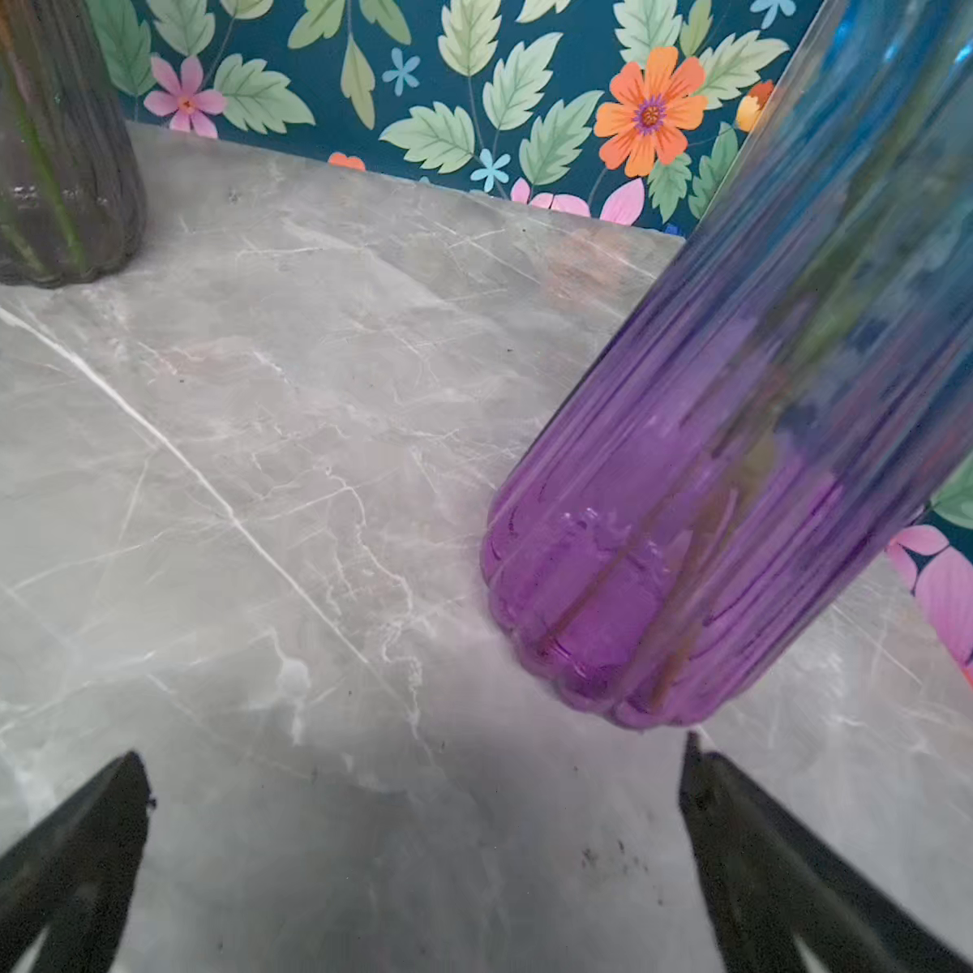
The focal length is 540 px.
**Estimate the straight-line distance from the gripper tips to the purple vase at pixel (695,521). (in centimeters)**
about 9.6 centimeters

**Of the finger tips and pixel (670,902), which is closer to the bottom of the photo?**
pixel (670,902)

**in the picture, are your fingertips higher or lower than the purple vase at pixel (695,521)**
lower

